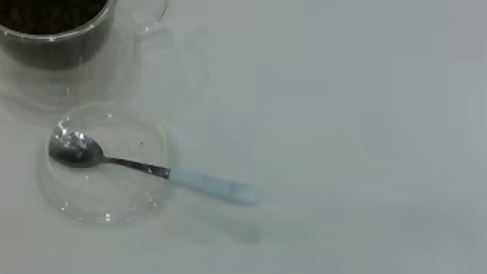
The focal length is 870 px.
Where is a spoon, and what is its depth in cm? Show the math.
Position in the image: (72, 149)
Opposite edges: (49, 141), (250, 204)
Size in pixels = √((250 - 49)² + (204 - 141)²) = 211 px
True size ≈ 13.3 cm
Distance from the camera = focal length × true size / size in pixels = 870 × 13.3 / 211 = 54.8 cm
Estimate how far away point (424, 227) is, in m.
0.54
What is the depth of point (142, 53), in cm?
59.9
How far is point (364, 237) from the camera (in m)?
0.54
